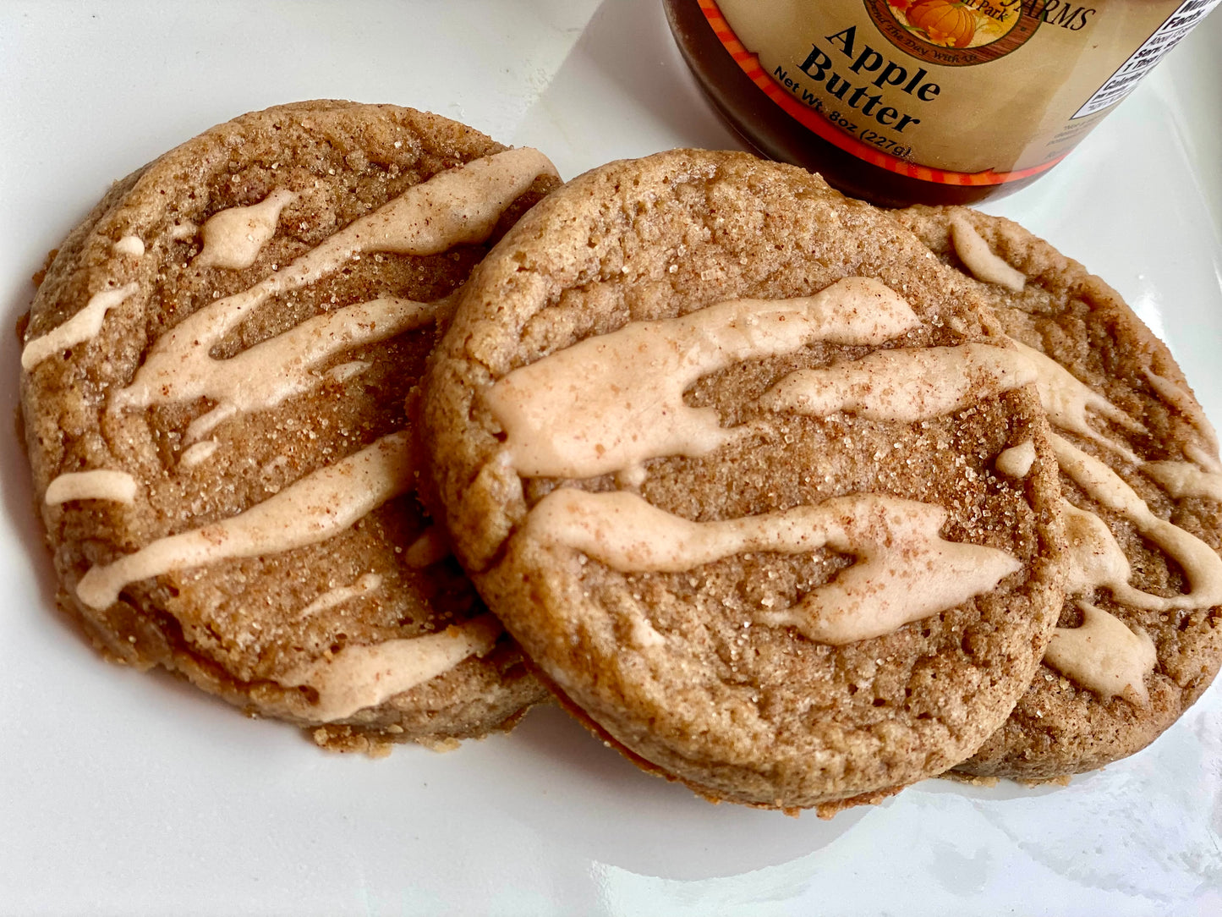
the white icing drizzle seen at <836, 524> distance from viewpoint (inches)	6.2
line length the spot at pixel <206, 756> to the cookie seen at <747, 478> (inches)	2.6
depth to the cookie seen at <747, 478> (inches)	6.2
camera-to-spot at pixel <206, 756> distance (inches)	6.3
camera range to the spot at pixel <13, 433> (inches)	6.4
